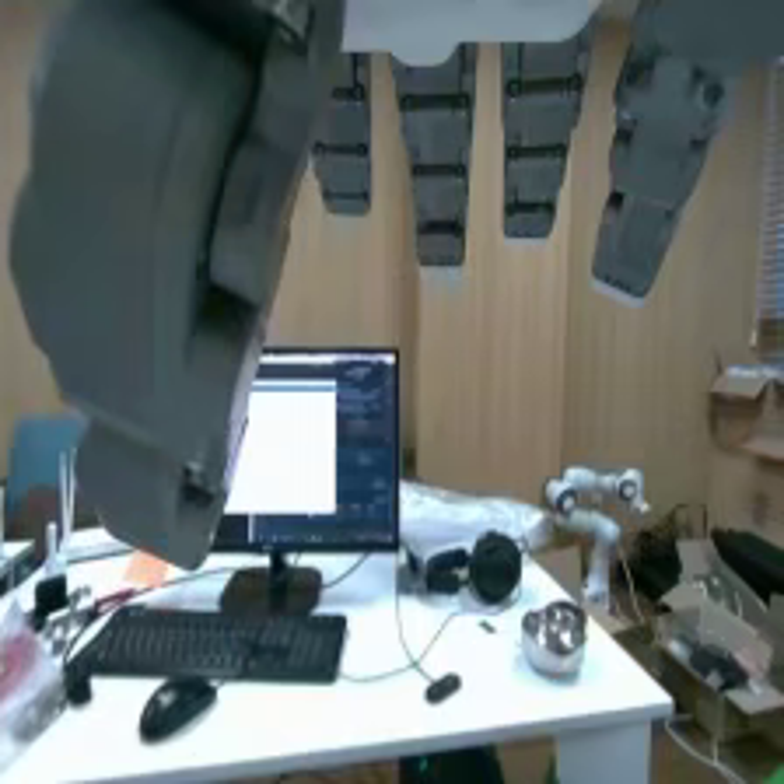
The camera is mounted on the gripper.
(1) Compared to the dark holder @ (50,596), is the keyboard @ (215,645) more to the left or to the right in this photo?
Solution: right
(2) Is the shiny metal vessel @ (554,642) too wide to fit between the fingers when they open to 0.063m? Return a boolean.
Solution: true
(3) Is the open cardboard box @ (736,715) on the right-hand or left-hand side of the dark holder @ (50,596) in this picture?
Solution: right
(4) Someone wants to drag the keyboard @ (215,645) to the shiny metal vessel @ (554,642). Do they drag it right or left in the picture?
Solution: right
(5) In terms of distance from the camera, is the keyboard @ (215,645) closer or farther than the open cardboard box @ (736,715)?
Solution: closer
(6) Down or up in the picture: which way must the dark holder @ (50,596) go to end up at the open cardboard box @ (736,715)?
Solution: down
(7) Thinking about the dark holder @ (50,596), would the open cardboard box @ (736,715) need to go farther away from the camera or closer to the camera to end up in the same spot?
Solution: closer
